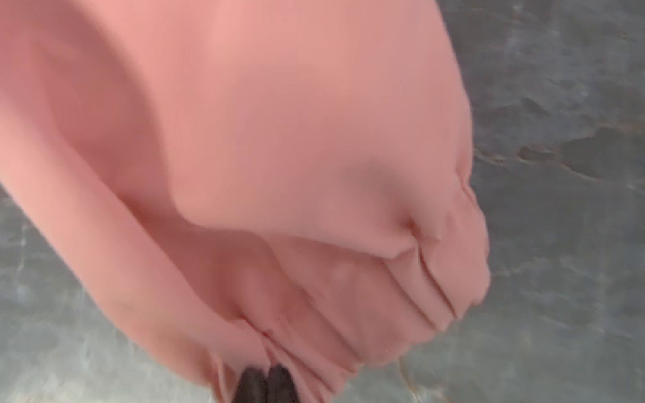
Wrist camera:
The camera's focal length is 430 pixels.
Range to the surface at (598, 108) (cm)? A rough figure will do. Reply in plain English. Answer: Roughly 15cm from the viewpoint.
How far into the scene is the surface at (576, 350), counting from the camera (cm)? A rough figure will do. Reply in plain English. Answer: 16cm.
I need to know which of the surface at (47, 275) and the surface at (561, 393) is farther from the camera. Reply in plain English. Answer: The surface at (561, 393) is further away.
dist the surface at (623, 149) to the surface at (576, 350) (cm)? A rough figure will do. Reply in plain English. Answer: approx 6cm
